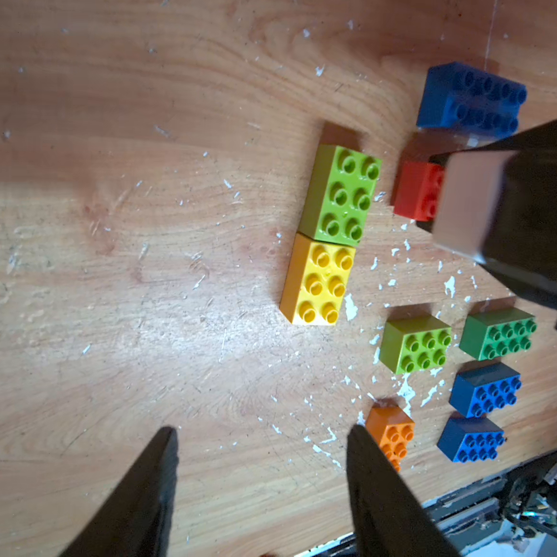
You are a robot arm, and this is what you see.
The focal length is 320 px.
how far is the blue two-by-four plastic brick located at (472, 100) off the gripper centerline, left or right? 126 millimetres right
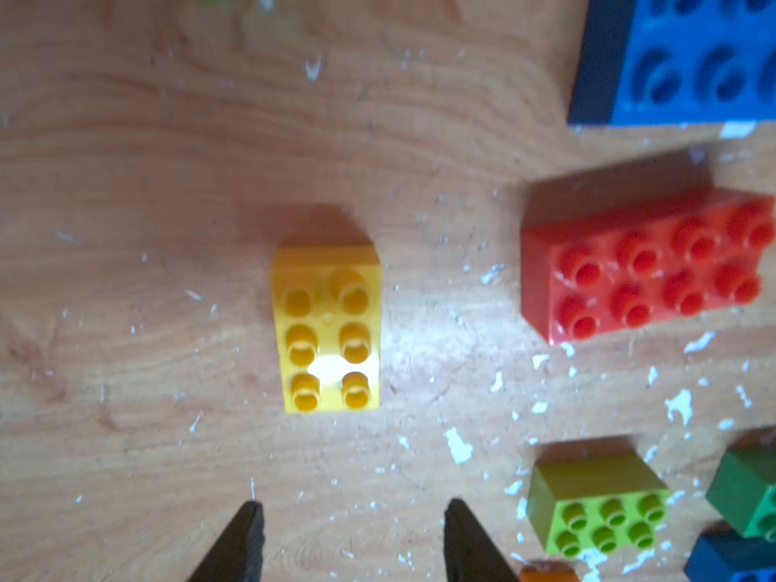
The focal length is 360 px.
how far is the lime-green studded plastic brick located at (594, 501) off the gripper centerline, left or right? 101 millimetres right
